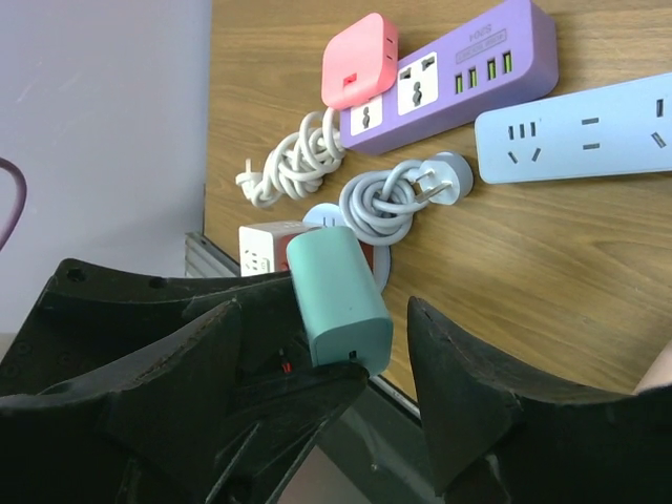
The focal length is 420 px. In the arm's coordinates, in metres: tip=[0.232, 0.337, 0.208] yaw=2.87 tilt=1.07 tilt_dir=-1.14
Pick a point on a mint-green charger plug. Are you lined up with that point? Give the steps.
Mint-green charger plug: pixel (343, 312)
Going straight down, the gripper lands at: (546, 256)
Gap right in the image ≈ 0.020 m (measured in the arm's xy plane; from this camera angle, the point appears left of the landing spot)
Gap up in the image ≈ 0.003 m
Image right, in the arm's axes = (cos(yaw), sin(yaw)) = (cos(2.87), sin(2.87)) = (-0.963, 0.268)
Image up, in the arm's axes = (-sin(yaw), cos(yaw)) = (-0.268, -0.963)
Move = gap right × image right + gap up × image up = 0.020 × (-0.963, 0.268) + 0.003 × (-0.268, -0.963) = (-0.020, 0.002) m
Goal = tip + move = (0.232, 0.337) + (-0.020, 0.002) = (0.212, 0.339) m
Length of the move = √((-0.020)² + 0.002²) = 0.02010 m
Lined up (within 0.02 m)? 0.02010 ≥ 0.02, so no
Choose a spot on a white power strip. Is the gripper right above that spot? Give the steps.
White power strip: pixel (612, 130)
Going straight down, the gripper lands at: (546, 256)
Gap right in the image ≈ 0.043 m
Gap up in the image ≈ 0.070 m
Image right, in the arm's axes = (cos(yaw), sin(yaw)) = (cos(2.87), sin(2.87)) = (-0.963, 0.268)
Image up, in the arm's axes = (-sin(yaw), cos(yaw)) = (-0.268, -0.963)
Move = gap right × image right + gap up × image up = 0.043 × (-0.963, 0.268) + 0.070 × (-0.268, -0.963) = (-0.060, -0.056) m
Goal = tip + move = (0.232, 0.337) + (-0.060, -0.056) = (0.172, 0.281) m
Length of the move = √((-0.060)² + (-0.056)²) = 0.082 m
Lined up (within 0.02 m)? 0.082 ≥ 0.02, so no
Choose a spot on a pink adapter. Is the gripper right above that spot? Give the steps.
Pink adapter: pixel (360, 57)
Going straight down, the gripper lands at: (546, 256)
Gap right in the image ≈ -0.113 m
Gap up in the image ≈ 0.138 m
Image right, in the arm's axes = (cos(yaw), sin(yaw)) = (cos(2.87), sin(2.87)) = (-0.963, 0.268)
Image up, in the arm's axes = (-sin(yaw), cos(yaw)) = (-0.268, -0.963)
Move = gap right × image right + gap up × image up = -0.113 × (-0.963, 0.268) + 0.138 × (-0.268, -0.963) = (0.072, -0.163) m
Goal = tip + move = (0.232, 0.337) + (0.072, -0.163) = (0.304, 0.174) m
Length of the move = √(0.072² + (-0.163)²) = 0.178 m
Lined up (within 0.02 m)? 0.178 ≥ 0.02, so no
